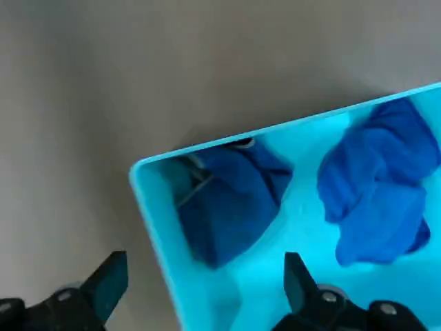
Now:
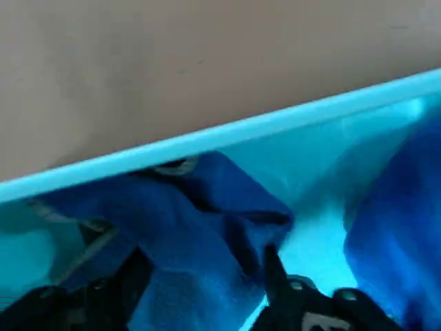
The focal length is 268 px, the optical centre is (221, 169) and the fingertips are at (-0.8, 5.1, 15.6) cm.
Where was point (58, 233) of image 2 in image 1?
[175, 181]
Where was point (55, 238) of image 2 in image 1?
[173, 184]
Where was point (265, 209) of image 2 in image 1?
[279, 168]
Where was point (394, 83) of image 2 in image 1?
[336, 111]
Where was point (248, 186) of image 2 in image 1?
[271, 158]
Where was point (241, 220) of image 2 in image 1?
[269, 173]
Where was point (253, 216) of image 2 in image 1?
[274, 172]
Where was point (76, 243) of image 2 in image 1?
[187, 188]
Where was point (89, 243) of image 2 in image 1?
[195, 185]
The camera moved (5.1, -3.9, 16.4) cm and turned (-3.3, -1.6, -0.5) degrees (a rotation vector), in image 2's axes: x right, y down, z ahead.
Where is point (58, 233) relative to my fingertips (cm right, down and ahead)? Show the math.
Match in image 1: (175, 181)
Lens distortion: small
With the camera's turn undone = (175, 181) rotated by (3.3, 1.6, 0.5) degrees = (183, 165)
Parallax in x = 183 − 58 = 125 px
Pixels from centre = 183 − 221 = -38 px
Depth = (focal length × move right − pixels from centre × move ahead) ÷ parallax = (268 × 5.1 − (-38) × 16.4) ÷ 125 = (1366.8 − (-623.2)) ÷ 125 = 1990 ÷ 125 = 15.9 cm
Right of the camera = (x − centre x) × depth ÷ focal length = (58 − 221) × 15.9 ÷ 268 = -9.7 cm
Down from the camera = (y − centre y) × depth ÷ focal length = (233 − 169) × 15.9 ÷ 268 = 3.8 cm
From the fingertips = (right, down, depth) − fingertips = (-9.7, 3.8, 15.9) − (-0.8, 5.1, 15.6) = (-8.9, -1.3, 0.3) cm
Between the fingers? no
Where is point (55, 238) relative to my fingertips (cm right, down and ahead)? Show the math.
Match in image 1: (173, 184)
Lens distortion: small
With the camera's turn undone = (173, 184) rotated by (3.3, 1.6, 0.5) degrees = (181, 168)
Parallax in x = 181 − 55 = 126 px
Pixels from centre = 181 − 221 = -40 px
Depth = (focal length × move right − pixels from centre × move ahead) ÷ parallax = (268 × 5.1 − (-40) × 16.4) ÷ 126 = (1366.8 − (-656)) ÷ 126 = 2022.8 ÷ 126 = 16.1 cm
Right of the camera = (x − centre x) × depth ÷ focal length = (55 − 221) × 16.1 ÷ 268 = -10.0 cm
Down from the camera = (y − centre y) × depth ÷ focal length = (238 − 169) × 16.1 ÷ 268 = 4.1 cm
From the fingertips = (right, down, depth) − fingertips = (-10.0, 4.1, 16.1) − (-0.8, 5.1, 15.6) = (-9.2, -1.0, 0.5) cm
Between the fingers? no
